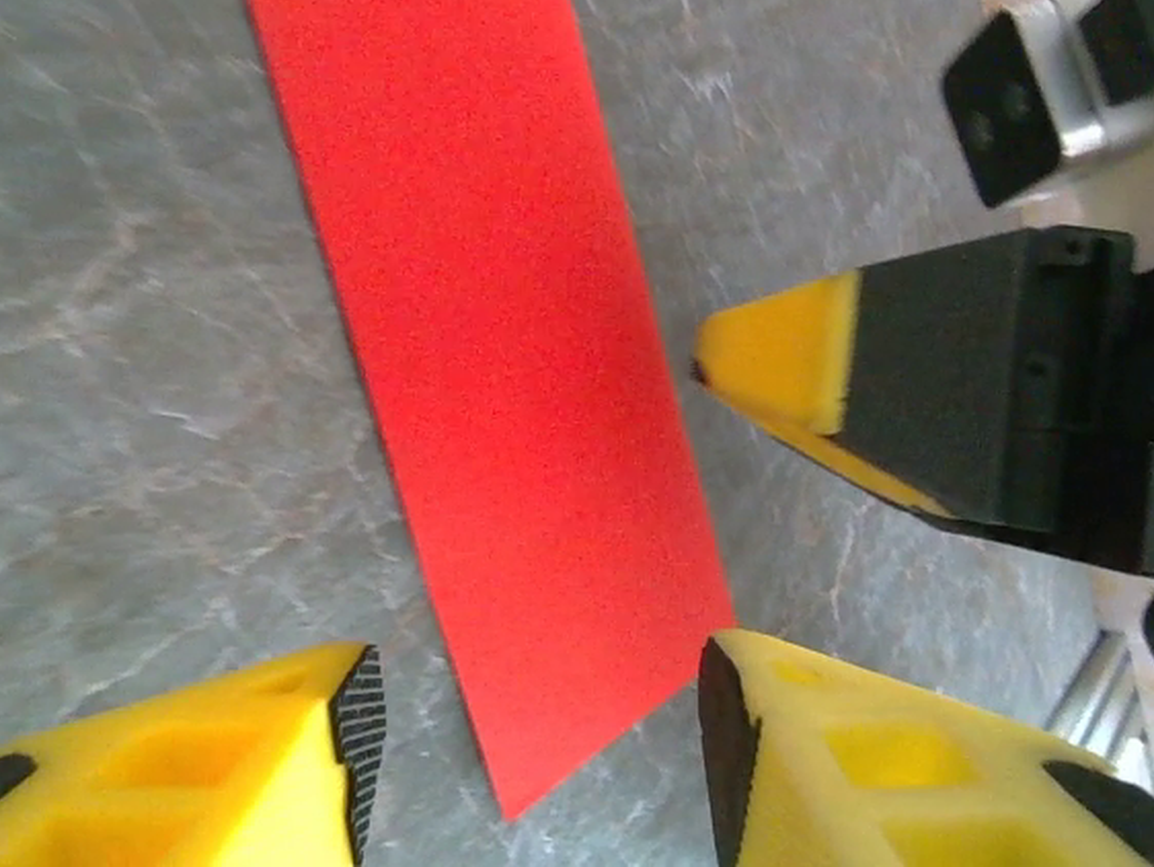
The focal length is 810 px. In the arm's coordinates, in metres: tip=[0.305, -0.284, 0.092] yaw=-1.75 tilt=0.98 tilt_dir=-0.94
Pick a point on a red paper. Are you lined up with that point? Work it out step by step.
Red paper: pixel (440, 105)
Going straight down, the gripper lands at: (236, 624)
Offset right in the picture ≈ 0.043 m
Offset up in the picture ≈ 0.118 m
Picture right, in the arm's axes = (cos(yaw), sin(yaw)) = (cos(-1.75), sin(-1.75)) = (-0.178, -0.984)
Picture up, in the arm's axes = (-sin(yaw), cos(yaw)) = (0.984, -0.178)
Move = offset right · picture right + offset up · picture up = 0.043 · (-0.178, -0.984) + 0.118 · (0.984, -0.178) = (0.108, -0.063) m
Target = tip + move = (0.305, -0.284) + (0.108, -0.063) = (0.413, -0.347) m
Distance to move = √(0.108² + (-0.063)²) = 0.125 m
Lined up (within 0.02 m)? 0.125 ≥ 0.02, so no
